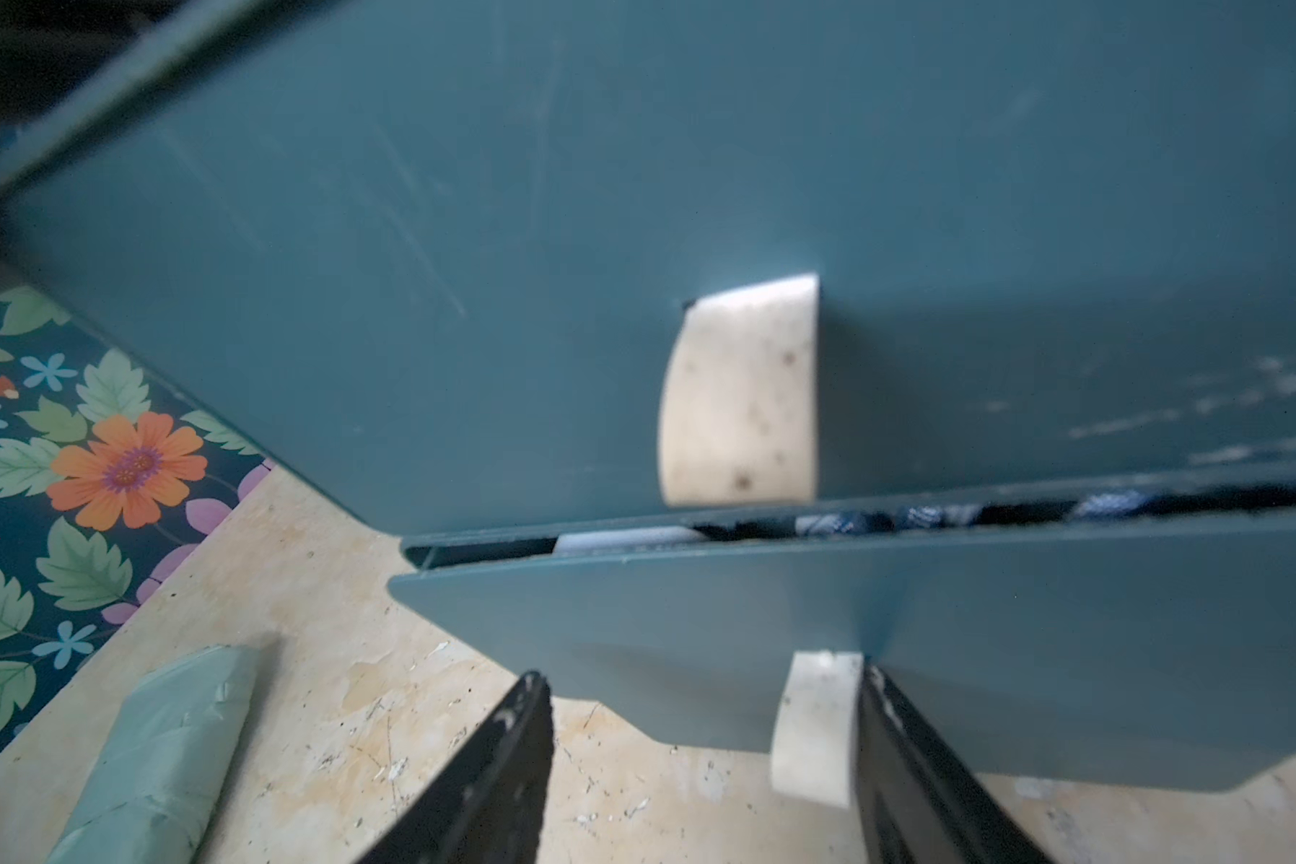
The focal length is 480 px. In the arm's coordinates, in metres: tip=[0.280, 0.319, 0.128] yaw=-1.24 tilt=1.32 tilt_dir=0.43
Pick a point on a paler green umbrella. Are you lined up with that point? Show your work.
Paler green umbrella: at (161, 746)
Where the gripper would land if it went straight down: (804, 834)
Offset right in the picture ≈ -0.321 m
Offset up in the picture ≈ 0.044 m
Picture right, in the arm's axes = (cos(yaw), sin(yaw)) = (cos(-1.24), sin(-1.24)) = (0.325, -0.946)
Picture up, in the arm's axes = (-sin(yaw), cos(yaw)) = (0.946, 0.325)
Move = offset right × picture right + offset up × picture up = -0.321 × (0.325, -0.946) + 0.044 × (0.946, 0.325) = (-0.063, 0.318) m
New position = tip + move = (0.280, 0.319) + (-0.063, 0.318) = (0.217, 0.637) m
Distance to move = √((-0.063)² + 0.318²) = 0.324 m
Lined up (within 0.02 m)? 0.324 ≥ 0.02, so no
